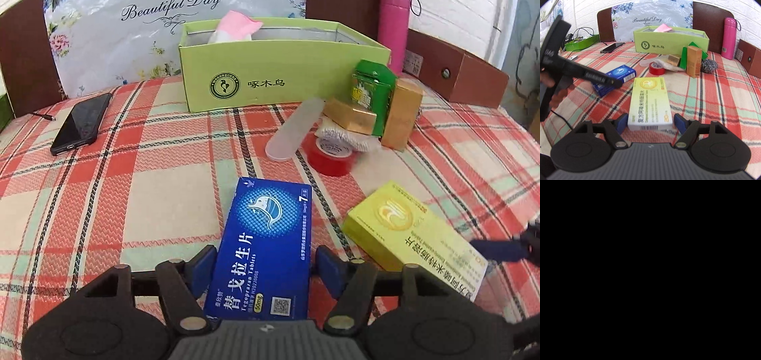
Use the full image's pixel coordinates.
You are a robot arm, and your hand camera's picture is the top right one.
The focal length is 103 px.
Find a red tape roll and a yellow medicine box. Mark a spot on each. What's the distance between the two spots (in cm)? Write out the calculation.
Red tape roll: at (657, 68), depth ≈ 26.1 cm
Yellow medicine box: at (649, 102), depth ≈ 17.0 cm
Difference across the image ≈ 7.9 cm
Depth difference = 26.1 - 17.0 = 9.1 cm
Total distance = sqrt(difference across the image^2 + depth difference^2) = sqrt(7.9^2 + 9.1^2) = 12.1 cm
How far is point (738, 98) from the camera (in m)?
0.189
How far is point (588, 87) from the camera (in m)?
0.236
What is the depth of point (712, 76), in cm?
26.0
